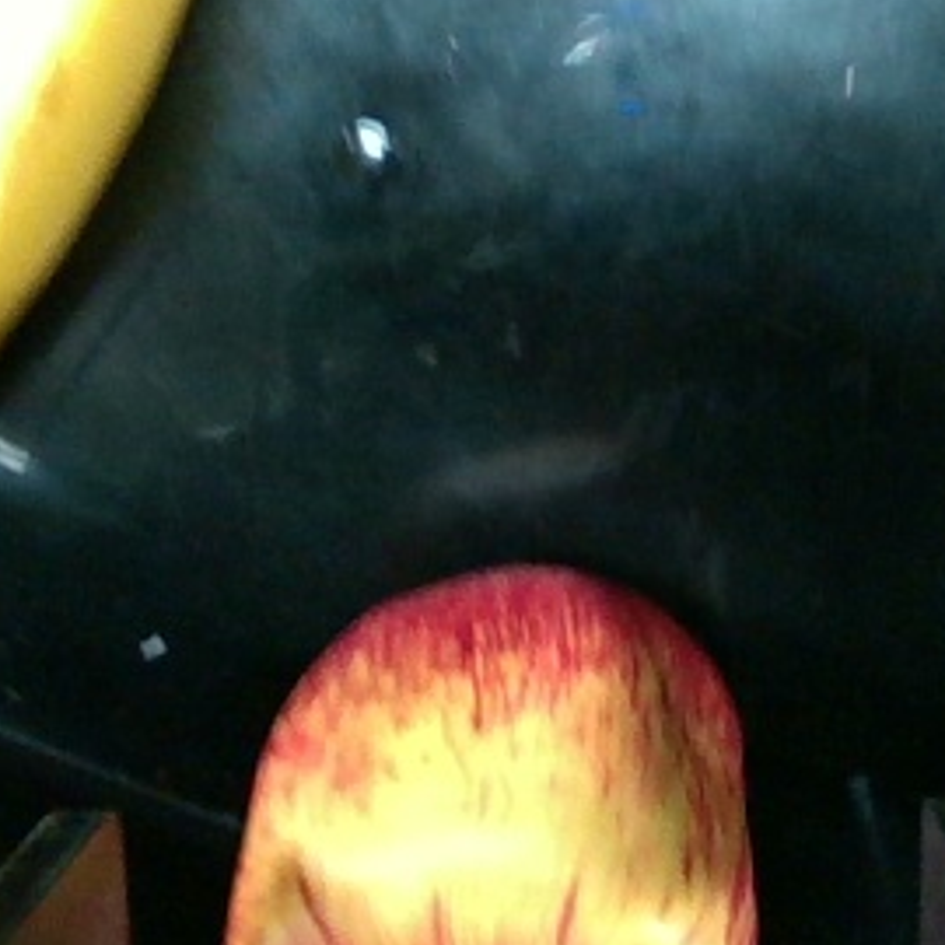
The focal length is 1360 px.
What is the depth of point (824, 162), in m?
0.188
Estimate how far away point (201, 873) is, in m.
0.209
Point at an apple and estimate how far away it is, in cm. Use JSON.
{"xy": [491, 887], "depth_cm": 14.3}
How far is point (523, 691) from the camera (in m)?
0.162
